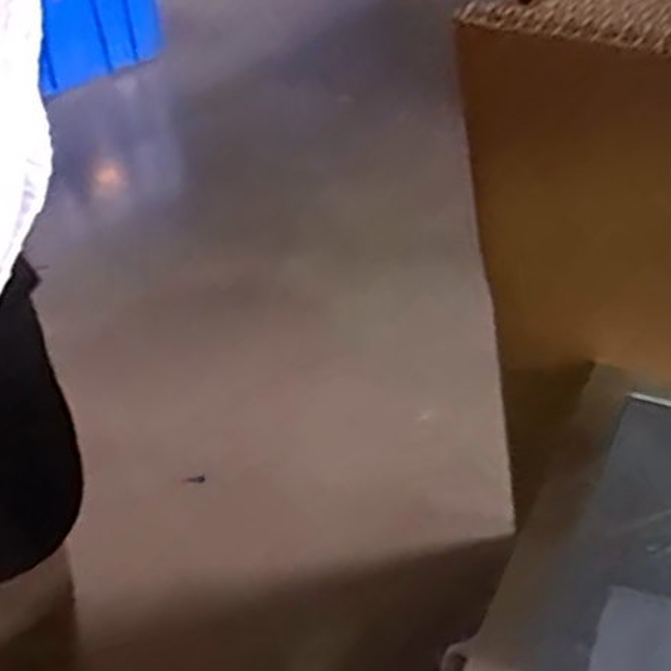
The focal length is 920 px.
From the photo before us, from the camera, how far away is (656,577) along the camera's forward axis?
1.326 ft

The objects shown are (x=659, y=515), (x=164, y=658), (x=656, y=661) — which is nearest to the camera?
(x=656, y=661)

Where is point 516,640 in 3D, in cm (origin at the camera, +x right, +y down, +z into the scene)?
(7.9, 13.3, 38.5)

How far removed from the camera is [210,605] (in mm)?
937

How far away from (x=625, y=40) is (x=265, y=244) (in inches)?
55.92

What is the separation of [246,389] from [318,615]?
0.684 metres

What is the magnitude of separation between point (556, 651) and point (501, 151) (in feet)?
0.807

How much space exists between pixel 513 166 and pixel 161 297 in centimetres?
131.3

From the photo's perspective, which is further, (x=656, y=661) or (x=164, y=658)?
(x=164, y=658)

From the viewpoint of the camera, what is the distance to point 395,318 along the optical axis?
157.4cm

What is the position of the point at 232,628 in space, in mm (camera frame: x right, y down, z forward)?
(-104, 296, 915)

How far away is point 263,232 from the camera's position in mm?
1779

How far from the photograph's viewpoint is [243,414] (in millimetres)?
1527

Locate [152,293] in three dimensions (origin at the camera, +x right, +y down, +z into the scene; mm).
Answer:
(-324, -70, 1731)

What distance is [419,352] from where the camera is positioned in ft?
4.912

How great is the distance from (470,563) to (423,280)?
0.736 metres

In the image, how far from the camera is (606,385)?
1.697 ft

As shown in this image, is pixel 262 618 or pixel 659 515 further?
pixel 262 618

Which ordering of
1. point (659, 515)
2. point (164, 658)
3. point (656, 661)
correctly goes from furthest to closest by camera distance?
point (164, 658), point (659, 515), point (656, 661)

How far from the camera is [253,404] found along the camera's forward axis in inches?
60.65

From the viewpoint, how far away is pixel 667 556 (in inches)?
16.18
